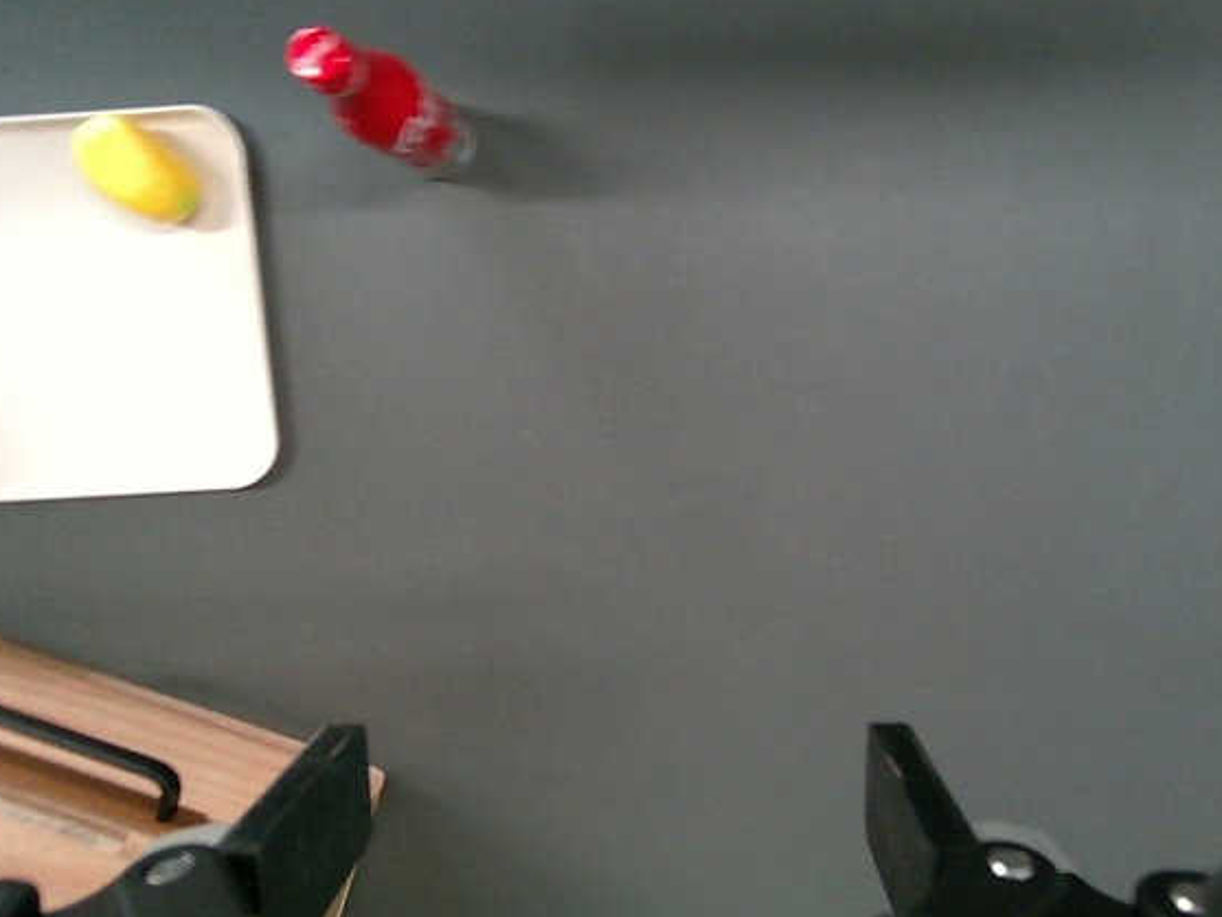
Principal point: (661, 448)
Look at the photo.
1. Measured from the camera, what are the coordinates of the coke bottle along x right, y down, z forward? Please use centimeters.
(-14.9, -18.7, 44.9)
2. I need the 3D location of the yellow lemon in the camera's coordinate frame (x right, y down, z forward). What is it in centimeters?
(-34.1, -18.2, 54.4)
